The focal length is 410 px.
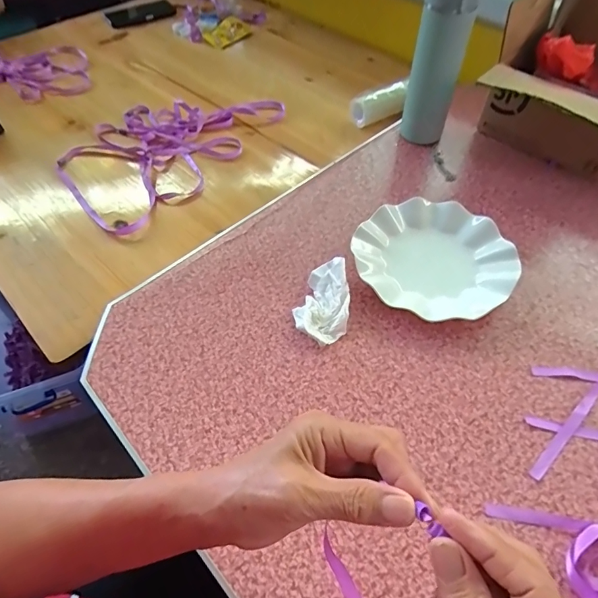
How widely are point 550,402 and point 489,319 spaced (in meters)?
0.102

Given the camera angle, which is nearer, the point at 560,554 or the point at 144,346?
the point at 560,554

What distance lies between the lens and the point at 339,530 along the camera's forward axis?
0.343 m

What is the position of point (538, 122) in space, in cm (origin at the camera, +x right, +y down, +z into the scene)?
(34.2, -25.3, 59.1)

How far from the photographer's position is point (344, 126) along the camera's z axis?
71.2 cm

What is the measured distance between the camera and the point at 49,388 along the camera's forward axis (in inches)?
37.34

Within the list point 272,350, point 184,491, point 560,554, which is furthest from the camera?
point 272,350

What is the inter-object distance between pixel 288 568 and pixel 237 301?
0.880ft

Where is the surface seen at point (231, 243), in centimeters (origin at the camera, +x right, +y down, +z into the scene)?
(-8.7, -7.1, 53.1)

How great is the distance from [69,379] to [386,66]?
38.76 inches

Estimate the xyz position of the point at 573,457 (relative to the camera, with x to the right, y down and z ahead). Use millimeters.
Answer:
(249, 144, 375)

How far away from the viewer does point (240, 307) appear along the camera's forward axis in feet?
1.567

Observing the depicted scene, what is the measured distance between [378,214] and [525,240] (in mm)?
191

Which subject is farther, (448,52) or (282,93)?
(282,93)

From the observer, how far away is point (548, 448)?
37.9 centimetres

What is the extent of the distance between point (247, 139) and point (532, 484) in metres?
0.636

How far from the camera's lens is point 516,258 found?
18.97 inches

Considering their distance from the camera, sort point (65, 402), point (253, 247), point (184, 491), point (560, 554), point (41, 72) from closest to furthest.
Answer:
point (184, 491) < point (560, 554) < point (253, 247) < point (41, 72) < point (65, 402)

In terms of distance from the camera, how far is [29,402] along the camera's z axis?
37.61 inches

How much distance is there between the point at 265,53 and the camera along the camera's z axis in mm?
964

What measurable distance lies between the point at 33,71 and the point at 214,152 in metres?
0.499

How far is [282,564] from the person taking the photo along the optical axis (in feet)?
1.078

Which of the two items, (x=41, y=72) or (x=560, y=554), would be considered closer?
(x=560, y=554)
